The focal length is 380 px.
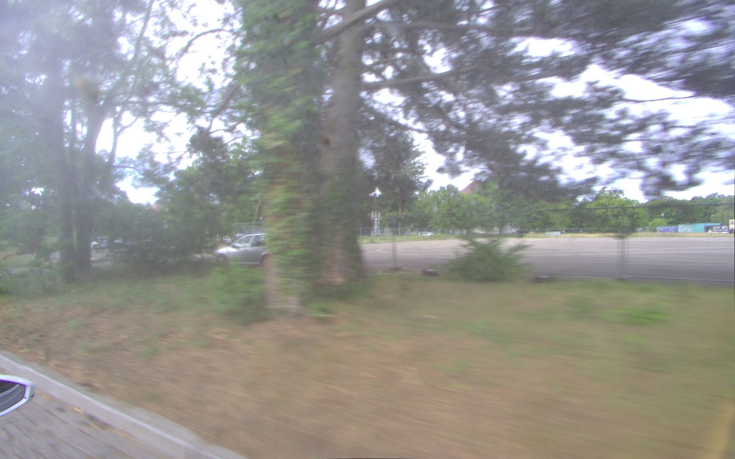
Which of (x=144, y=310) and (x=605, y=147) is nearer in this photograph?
(x=144, y=310)

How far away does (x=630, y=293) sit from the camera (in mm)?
7346

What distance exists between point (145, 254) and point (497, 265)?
1054 cm

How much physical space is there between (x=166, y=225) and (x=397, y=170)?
8201 millimetres

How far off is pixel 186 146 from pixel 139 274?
4292mm

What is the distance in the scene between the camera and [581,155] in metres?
8.28

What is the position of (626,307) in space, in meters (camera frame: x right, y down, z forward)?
(3.85, 1.02, 5.60)

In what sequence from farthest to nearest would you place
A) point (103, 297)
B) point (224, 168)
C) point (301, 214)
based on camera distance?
point (224, 168) → point (103, 297) → point (301, 214)

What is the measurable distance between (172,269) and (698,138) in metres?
13.9

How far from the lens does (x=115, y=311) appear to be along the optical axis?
6186 millimetres

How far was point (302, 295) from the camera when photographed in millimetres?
4838

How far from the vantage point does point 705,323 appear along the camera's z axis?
442 cm

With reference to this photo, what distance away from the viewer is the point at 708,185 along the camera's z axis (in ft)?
25.3

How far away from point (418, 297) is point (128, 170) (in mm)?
13220

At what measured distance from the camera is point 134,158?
14.5 meters

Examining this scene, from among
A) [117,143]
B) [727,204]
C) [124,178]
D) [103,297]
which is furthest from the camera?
[124,178]

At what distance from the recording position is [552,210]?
9.46 meters

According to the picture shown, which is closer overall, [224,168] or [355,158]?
[355,158]

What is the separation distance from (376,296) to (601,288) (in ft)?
13.2

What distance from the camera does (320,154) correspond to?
5.49 meters

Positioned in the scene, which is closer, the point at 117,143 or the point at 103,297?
the point at 103,297

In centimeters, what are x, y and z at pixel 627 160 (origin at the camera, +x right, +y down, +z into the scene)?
(527, -148, 764)

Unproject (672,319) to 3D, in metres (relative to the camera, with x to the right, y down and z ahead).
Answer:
(3.72, 0.97, 4.60)
